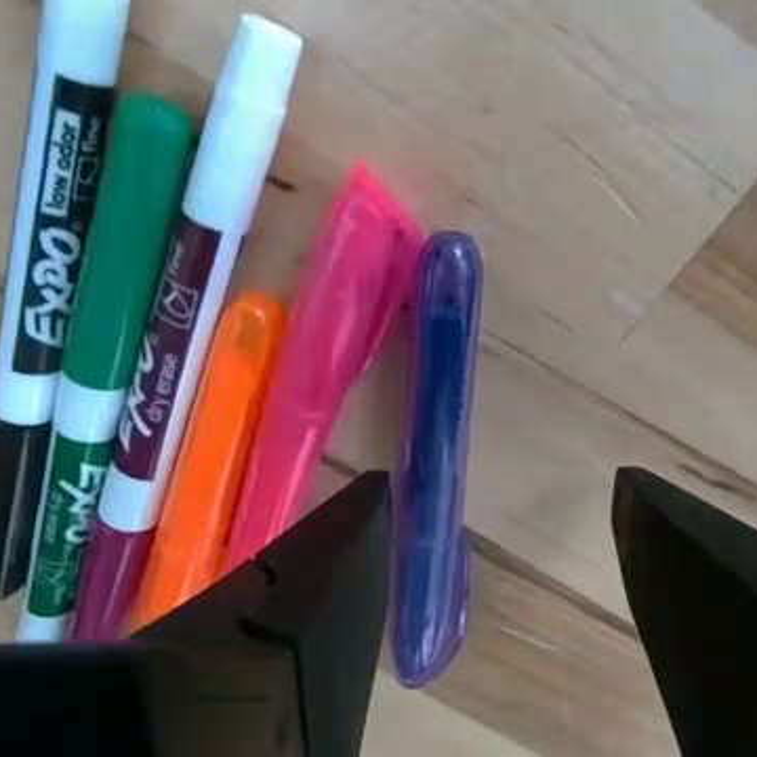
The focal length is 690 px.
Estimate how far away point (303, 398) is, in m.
0.111
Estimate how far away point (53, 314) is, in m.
0.110
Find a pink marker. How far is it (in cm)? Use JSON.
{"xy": [364, 249], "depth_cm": 10.2}
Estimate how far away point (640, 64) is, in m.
0.090
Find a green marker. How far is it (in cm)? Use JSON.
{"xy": [141, 188], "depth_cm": 9.9}
